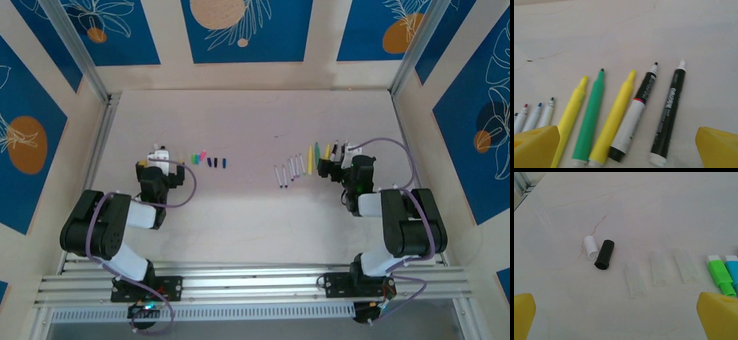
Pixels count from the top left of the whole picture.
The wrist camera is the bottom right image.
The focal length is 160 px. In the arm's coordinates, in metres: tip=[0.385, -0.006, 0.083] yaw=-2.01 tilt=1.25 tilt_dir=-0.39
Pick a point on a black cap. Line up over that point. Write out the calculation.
Black cap: pixel (604, 254)
Going straight down, the gripper lands at: (628, 336)
Offset right in the picture ≈ -0.020 m
Offset up in the picture ≈ 0.085 m
Picture right, in the arm's axes = (cos(yaw), sin(yaw)) = (cos(-2.01), sin(-2.01)) = (-0.425, -0.905)
Picture up, in the arm's axes = (-sin(yaw), cos(yaw)) = (0.905, -0.425)
Move = offset right × picture right + offset up × picture up = -0.020 × (-0.425, -0.905) + 0.085 × (0.905, -0.425) = (0.085, -0.018) m
New position = tip + move = (0.385, -0.006) + (0.085, -0.018) = (0.470, -0.024) m
Length of the move = √(0.085² + (-0.018)²) = 0.087 m
Lined up before moving (within 0.02 m)? 0.087 ≥ 0.02, so no
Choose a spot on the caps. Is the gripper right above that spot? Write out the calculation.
Caps: pixel (657, 267)
Going straight down, the gripper lands at: (628, 336)
Offset right in the picture ≈ 0.037 m
Offset up in the picture ≈ 0.066 m
Picture right, in the arm's axes = (cos(yaw), sin(yaw)) = (cos(-2.01), sin(-2.01)) = (-0.425, -0.905)
Picture up, in the arm's axes = (-sin(yaw), cos(yaw)) = (0.905, -0.425)
Move = offset right × picture right + offset up × picture up = 0.037 × (-0.425, -0.905) + 0.066 × (0.905, -0.425) = (0.044, -0.062) m
New position = tip + move = (0.385, -0.006) + (0.044, -0.062) = (0.429, -0.068) m
Length of the move = √(0.044² + (-0.062)²) = 0.076 m
Lined up (within 0.02 m)? 0.076 ≥ 0.02, so no
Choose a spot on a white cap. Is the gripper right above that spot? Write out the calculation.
White cap: pixel (590, 247)
Going straight down, the gripper lands at: (628, 336)
Offset right in the picture ≈ -0.040 m
Offset up in the picture ≈ 0.101 m
Picture right, in the arm's axes = (cos(yaw), sin(yaw)) = (cos(-2.01), sin(-2.01)) = (-0.425, -0.905)
Picture up, in the arm's axes = (-sin(yaw), cos(yaw)) = (0.905, -0.425)
Move = offset right × picture right + offset up × picture up = -0.040 × (-0.425, -0.905) + 0.101 × (0.905, -0.425) = (0.108, -0.007) m
New position = tip + move = (0.385, -0.006) + (0.108, -0.007) = (0.493, -0.013) m
Length of the move = √(0.108² + (-0.007)²) = 0.108 m
Lined up (within 0.02 m)? 0.108 ≥ 0.02, so no
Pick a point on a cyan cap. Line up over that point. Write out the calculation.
Cyan cap: pixel (734, 276)
Going straight down, the gripper lands at: (628, 336)
Offset right in the picture ≈ 0.103 m
Offset up in the picture ≈ 0.040 m
Picture right, in the arm's axes = (cos(yaw), sin(yaw)) = (cos(-2.01), sin(-2.01)) = (-0.425, -0.905)
Picture up, in the arm's axes = (-sin(yaw), cos(yaw)) = (0.905, -0.425)
Move = offset right × picture right + offset up × picture up = 0.103 × (-0.425, -0.905) + 0.040 × (0.905, -0.425) = (-0.008, -0.110) m
New position = tip + move = (0.385, -0.006) + (-0.008, -0.110) = (0.377, -0.116) m
Length of the move = √((-0.008)² + (-0.110)²) = 0.110 m
Lined up before moving (within 0.02 m)? 0.110 ≥ 0.02, so no
